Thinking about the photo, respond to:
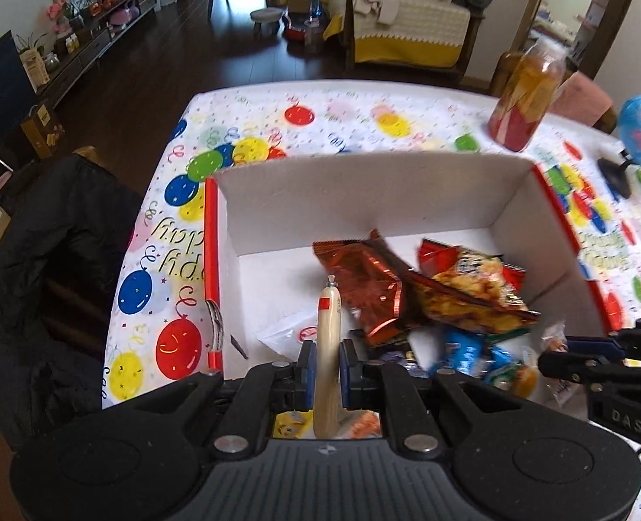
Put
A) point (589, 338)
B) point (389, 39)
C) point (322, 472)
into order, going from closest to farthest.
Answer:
1. point (322, 472)
2. point (589, 338)
3. point (389, 39)

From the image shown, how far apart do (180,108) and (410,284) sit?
6.015ft

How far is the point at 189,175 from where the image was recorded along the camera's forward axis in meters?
0.351

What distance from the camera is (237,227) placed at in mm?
263

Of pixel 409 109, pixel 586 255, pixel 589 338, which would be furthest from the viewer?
pixel 409 109

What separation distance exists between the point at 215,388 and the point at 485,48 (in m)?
2.404

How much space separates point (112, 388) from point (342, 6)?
209.5cm

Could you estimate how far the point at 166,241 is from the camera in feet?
1.004

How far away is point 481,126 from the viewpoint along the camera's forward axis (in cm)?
43.3

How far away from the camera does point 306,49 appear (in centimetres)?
197.2

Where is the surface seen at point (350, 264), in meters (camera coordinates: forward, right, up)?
(0.246, 0.023, -0.003)

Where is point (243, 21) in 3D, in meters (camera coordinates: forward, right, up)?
(2.333, -0.720, 2.207)

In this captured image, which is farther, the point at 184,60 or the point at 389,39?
the point at 184,60

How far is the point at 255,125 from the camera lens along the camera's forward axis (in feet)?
1.311

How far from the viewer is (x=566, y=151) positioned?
438mm

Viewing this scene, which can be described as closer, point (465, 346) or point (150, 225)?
point (465, 346)

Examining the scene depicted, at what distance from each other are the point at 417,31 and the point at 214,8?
2.498 m

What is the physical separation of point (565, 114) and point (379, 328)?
973 millimetres

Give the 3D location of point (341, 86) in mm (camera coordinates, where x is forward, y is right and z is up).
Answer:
(459, 32, 275)

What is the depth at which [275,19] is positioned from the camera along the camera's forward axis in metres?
2.111

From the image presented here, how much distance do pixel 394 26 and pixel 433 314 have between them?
1861mm

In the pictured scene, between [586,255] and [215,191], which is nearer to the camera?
[215,191]

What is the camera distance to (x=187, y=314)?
10.63 inches
